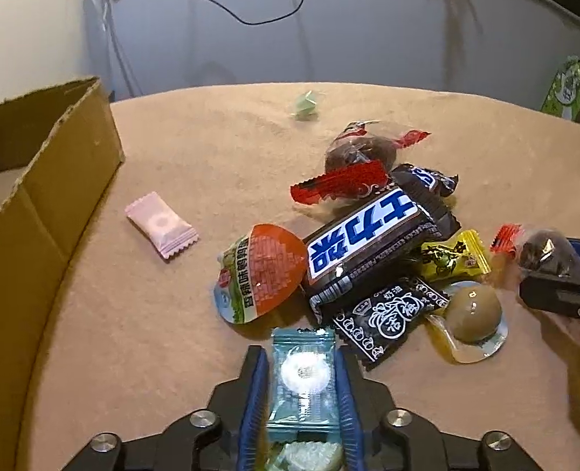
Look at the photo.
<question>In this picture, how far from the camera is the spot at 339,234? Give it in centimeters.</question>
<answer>The camera is 13.5 cm from the spot at 339,234.</answer>
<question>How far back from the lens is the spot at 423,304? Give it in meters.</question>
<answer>0.131 m.</answer>
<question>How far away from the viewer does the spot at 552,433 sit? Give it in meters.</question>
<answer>That's 0.094 m.</answer>
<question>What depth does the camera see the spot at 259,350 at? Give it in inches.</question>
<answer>Maybe 4.3 in.</answer>
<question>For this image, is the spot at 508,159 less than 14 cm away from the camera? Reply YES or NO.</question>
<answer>NO.</answer>
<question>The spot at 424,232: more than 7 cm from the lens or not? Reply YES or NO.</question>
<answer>YES.</answer>
